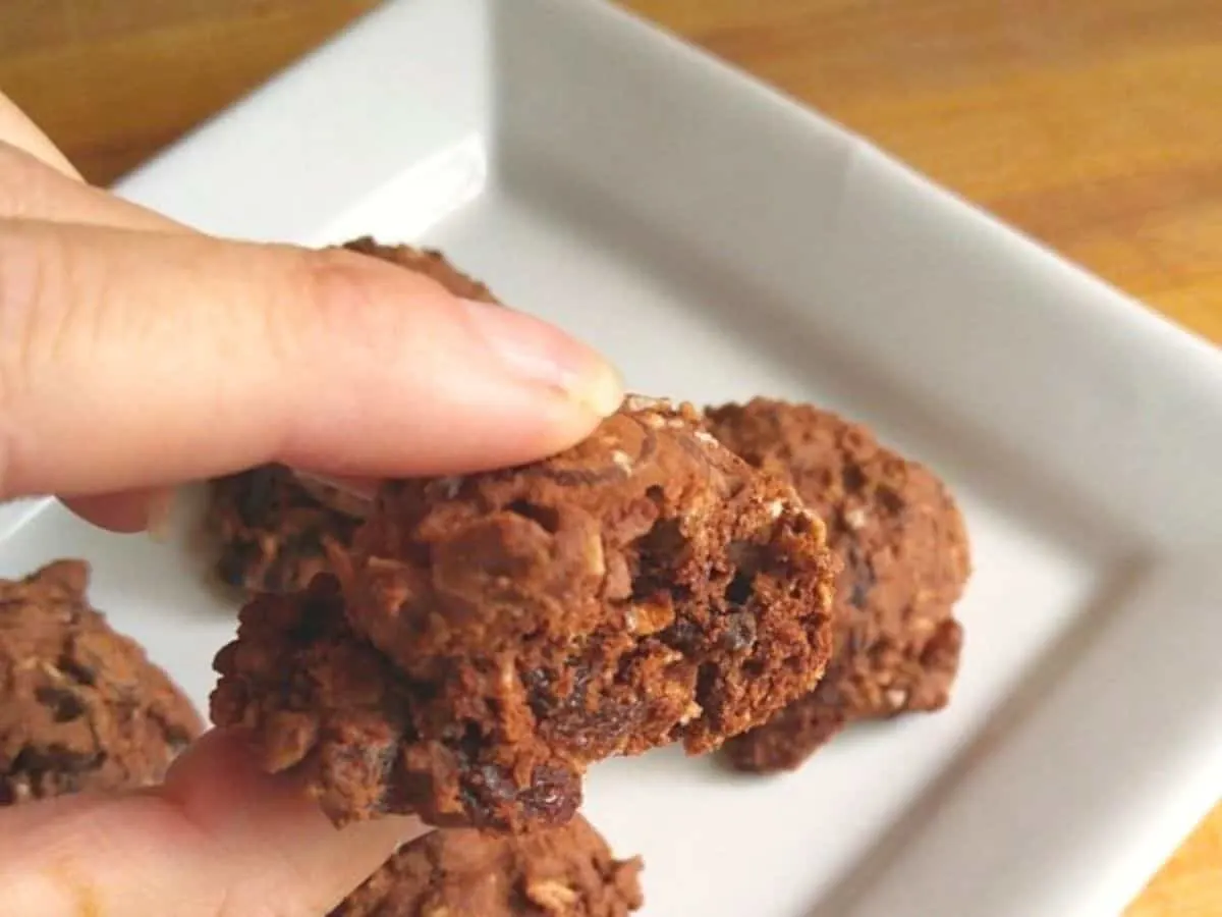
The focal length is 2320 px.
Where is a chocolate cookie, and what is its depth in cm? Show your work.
Location: (540, 628)
Edge pixels: (218, 720), (824, 534)
Size in pixels = sqrt((824 - 218)**2 + (720 - 534)**2) = 634 px
Physical size ~ 4.8 cm
Depth = focal length * physical size / size in pixels = 2320 * 4.8 / 634 = 17.6 cm
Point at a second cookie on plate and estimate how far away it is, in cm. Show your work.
Location: (872, 579)
Edge pixels: (838, 417), (875, 717)
Size in pixels = sqrt((875 - 838)**2 + (717 - 417)**2) = 302 px
Physical size ~ 3.2 cm
Depth = focal length * physical size / size in pixels = 2320 * 3.2 / 302 = 24.6 cm
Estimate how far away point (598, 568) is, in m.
0.169
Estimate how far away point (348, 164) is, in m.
0.282
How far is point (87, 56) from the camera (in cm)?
30.4
